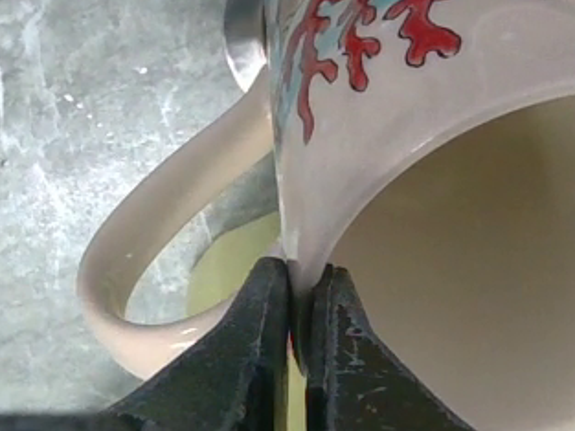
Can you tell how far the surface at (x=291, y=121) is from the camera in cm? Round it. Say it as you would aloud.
Fifteen centimetres
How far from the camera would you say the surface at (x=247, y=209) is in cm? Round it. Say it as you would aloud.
Twenty-nine centimetres
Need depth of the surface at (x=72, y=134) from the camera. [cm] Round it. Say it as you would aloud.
Twenty-eight centimetres
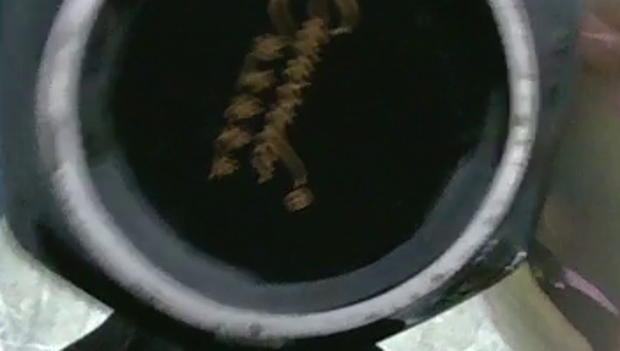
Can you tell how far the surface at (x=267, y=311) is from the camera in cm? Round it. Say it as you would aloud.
Eight centimetres
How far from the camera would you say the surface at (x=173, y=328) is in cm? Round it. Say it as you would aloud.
Eight centimetres
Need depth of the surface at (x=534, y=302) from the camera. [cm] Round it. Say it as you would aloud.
Twelve centimetres
